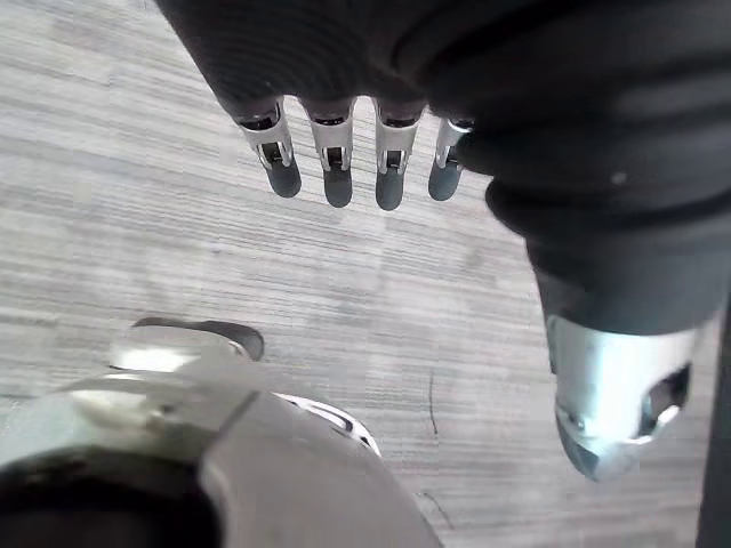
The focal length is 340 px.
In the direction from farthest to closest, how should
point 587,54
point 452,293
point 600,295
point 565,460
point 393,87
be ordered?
point 565,460 > point 452,293 > point 393,87 > point 600,295 > point 587,54

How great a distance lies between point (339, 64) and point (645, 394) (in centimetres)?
9.5

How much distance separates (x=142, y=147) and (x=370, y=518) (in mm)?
589

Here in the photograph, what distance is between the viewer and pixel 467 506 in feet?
2.276

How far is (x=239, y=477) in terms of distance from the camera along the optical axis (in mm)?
95

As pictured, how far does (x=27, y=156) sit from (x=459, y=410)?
0.794 meters

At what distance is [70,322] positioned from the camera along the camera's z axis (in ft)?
1.590

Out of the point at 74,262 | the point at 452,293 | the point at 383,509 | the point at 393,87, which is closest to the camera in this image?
the point at 393,87

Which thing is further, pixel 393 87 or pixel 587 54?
pixel 393 87

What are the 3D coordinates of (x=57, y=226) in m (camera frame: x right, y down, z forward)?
(-0.441, -0.081, 0.479)

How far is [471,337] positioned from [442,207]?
260mm

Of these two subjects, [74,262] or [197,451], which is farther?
[74,262]

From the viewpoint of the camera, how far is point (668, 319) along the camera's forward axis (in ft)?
0.202

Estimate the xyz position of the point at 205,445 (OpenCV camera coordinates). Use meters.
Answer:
(-0.051, 0.049, 0.104)

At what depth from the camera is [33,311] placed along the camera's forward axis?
470mm

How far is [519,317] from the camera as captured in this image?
0.715 m

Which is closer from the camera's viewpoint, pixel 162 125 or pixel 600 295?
pixel 600 295

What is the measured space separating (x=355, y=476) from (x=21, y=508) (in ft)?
0.303

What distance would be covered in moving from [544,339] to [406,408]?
0.335m

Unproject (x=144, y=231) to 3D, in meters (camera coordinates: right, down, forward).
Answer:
(-0.340, -0.079, 0.511)

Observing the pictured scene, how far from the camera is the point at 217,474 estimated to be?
9.4 cm

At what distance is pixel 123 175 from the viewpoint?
498 millimetres

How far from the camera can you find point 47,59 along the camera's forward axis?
0.470 m
